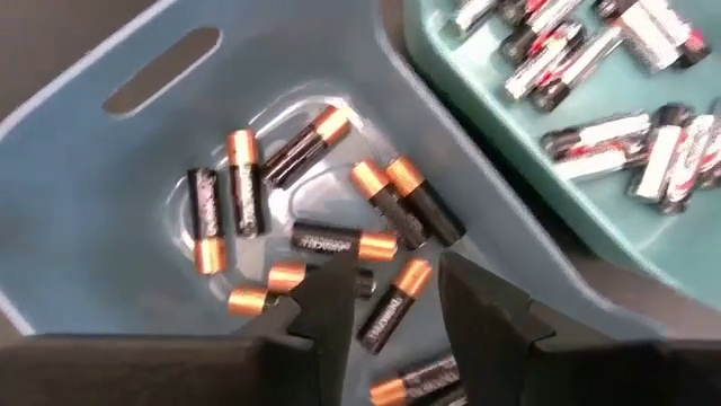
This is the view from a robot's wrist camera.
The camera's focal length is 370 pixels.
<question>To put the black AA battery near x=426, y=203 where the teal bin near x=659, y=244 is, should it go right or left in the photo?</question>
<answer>Right</answer>
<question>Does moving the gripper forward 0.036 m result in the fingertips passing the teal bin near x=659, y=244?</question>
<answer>No</answer>
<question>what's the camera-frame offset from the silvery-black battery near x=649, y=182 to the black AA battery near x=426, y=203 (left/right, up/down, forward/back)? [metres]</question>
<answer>0.112 m to the left, 0.011 m down, 0.007 m back</answer>
